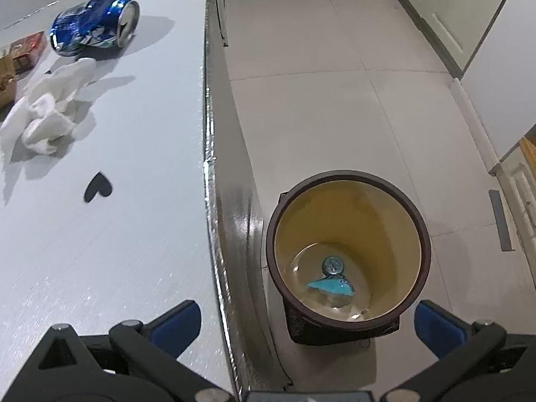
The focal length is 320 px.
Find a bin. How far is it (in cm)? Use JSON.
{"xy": [349, 253], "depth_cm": 72.4}
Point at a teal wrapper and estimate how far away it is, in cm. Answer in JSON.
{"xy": [330, 285], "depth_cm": 64.1}
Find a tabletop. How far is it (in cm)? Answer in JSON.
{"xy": [91, 250], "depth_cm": 19.4}
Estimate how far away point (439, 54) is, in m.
1.38
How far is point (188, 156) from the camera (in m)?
0.23
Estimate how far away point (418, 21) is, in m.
1.45
